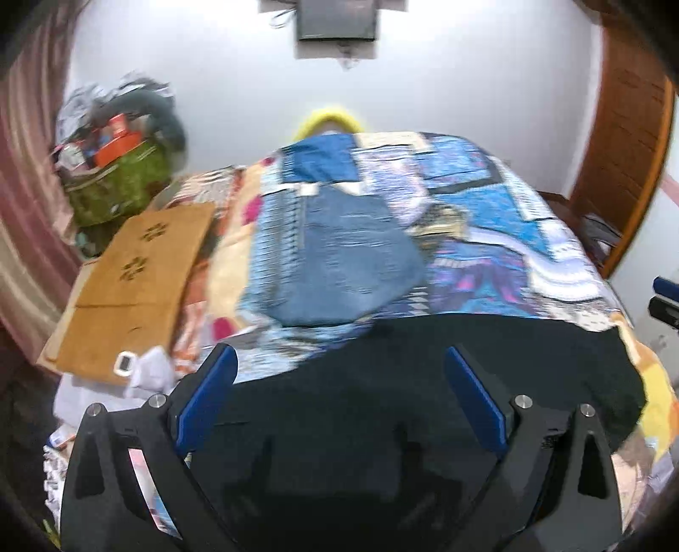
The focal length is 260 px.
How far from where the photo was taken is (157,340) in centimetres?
33.8

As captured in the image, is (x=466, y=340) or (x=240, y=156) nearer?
(x=466, y=340)

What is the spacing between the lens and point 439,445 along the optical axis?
0.158 meters

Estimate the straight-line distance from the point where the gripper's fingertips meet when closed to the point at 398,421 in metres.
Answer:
0.115

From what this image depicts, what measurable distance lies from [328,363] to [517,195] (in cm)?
61.1

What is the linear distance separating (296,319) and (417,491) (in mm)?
268

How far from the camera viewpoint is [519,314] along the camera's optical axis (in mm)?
279

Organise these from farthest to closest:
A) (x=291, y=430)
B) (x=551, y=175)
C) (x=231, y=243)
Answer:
(x=551, y=175) > (x=231, y=243) > (x=291, y=430)

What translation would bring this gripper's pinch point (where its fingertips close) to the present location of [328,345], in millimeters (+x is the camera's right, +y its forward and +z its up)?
(-14, 187, -53)

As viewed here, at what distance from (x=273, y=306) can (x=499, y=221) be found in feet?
1.386

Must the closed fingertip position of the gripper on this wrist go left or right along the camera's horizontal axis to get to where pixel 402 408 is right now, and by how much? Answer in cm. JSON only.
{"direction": "right", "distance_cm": 5.2}

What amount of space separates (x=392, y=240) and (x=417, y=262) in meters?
0.091

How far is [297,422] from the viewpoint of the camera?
212 millimetres

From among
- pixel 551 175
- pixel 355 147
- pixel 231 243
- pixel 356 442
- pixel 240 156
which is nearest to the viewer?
pixel 356 442

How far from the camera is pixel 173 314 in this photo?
0.377m

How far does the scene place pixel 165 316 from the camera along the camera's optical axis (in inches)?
14.64

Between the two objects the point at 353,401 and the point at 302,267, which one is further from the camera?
the point at 302,267

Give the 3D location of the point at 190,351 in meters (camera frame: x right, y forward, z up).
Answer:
(-0.255, 0.379, -0.132)

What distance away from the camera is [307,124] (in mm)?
1265

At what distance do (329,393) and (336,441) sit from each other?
0.152 ft

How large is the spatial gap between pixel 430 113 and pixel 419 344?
59.76 inches

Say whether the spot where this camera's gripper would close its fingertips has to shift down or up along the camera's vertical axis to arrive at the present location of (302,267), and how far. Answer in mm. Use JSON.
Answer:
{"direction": "up", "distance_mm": 45}

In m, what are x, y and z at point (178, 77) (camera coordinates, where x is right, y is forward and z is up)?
(-0.885, 0.915, 1.081)

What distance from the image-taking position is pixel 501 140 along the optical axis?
138.5cm

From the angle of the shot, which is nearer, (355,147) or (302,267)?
(302,267)

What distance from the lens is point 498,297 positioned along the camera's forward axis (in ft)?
1.011

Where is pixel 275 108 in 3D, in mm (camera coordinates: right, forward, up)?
(-348, 1183, 896)
